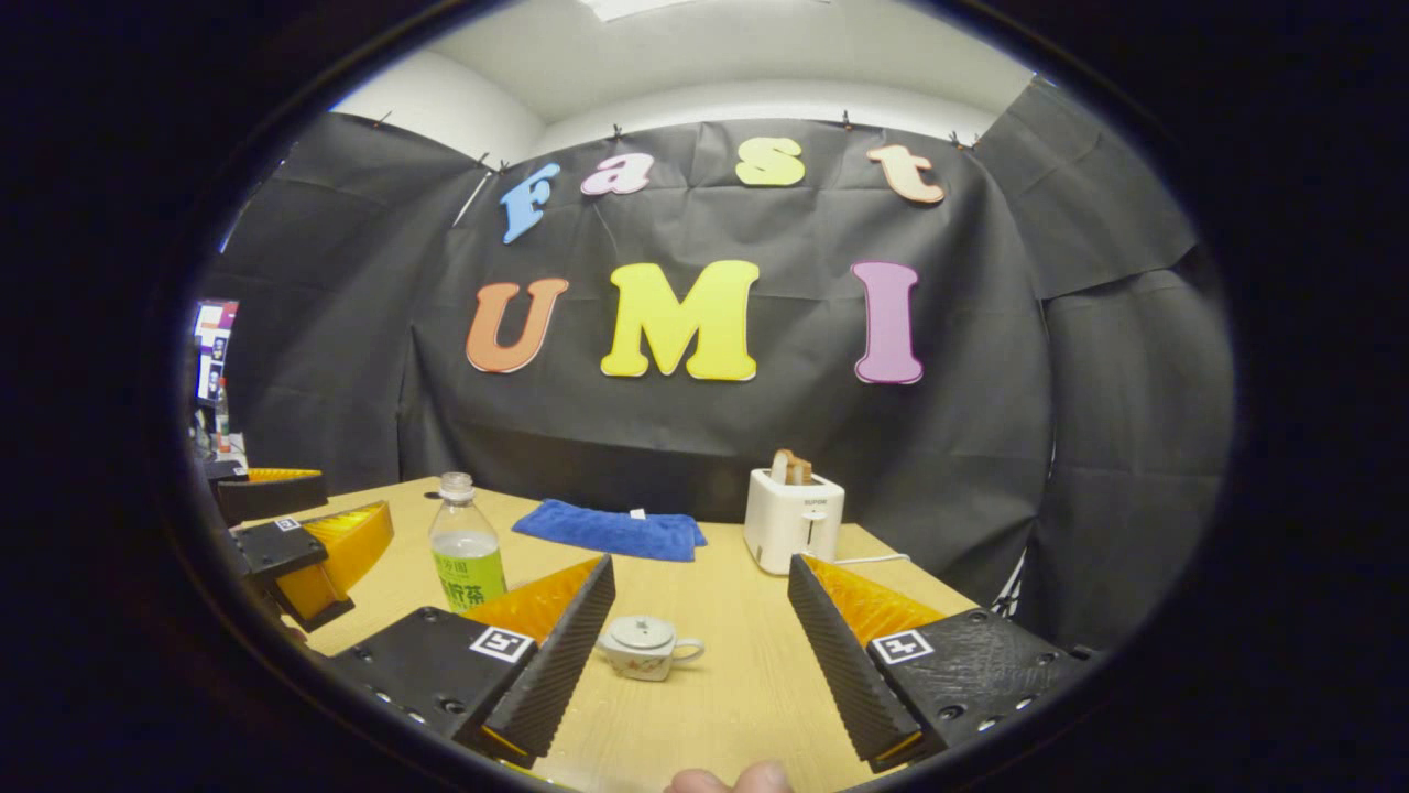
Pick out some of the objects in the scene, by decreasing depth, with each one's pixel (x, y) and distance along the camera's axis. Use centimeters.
blue letter F: [520, 202], 90.9 cm
orange letter U: [483, 351], 82.6 cm
yellow letter M: [714, 307], 76.4 cm
blue towel: [656, 536], 61.5 cm
white toaster: [783, 521], 49.0 cm
white lidded cup: [643, 648], 20.3 cm
green tea bottle: [463, 543], 19.9 cm

